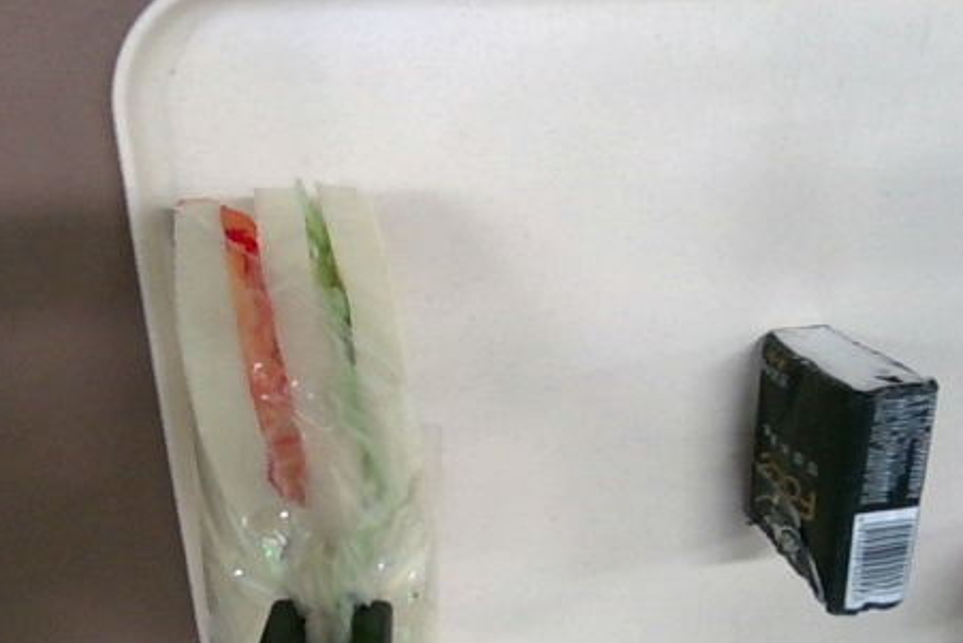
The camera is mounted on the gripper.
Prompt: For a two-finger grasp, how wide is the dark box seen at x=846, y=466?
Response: 5.4 cm

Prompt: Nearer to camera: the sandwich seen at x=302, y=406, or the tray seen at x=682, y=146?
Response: The sandwich

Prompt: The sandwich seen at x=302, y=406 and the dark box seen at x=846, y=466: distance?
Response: 15.7 cm

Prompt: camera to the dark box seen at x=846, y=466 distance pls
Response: 23.7 cm

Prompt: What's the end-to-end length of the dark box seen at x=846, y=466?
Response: 8.0 cm

